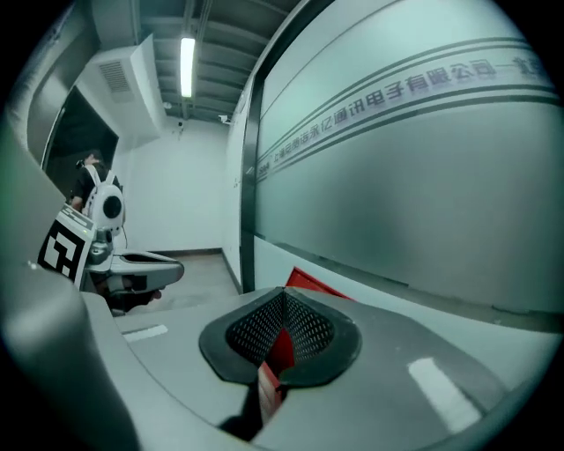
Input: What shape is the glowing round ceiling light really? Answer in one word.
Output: Rectangular
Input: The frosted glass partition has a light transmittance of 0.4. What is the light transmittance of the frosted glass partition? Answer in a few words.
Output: 0.4
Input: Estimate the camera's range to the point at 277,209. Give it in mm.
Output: Estimated at 813 millimetres.
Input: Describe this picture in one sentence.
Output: A fisheye view of a room shows a black mesh-textured gripper over a grey surface, a frosted glass partition with Chinese lettering on the right, and a person with white equipment on the left.
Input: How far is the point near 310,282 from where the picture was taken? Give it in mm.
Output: It's 522 millimetres away.
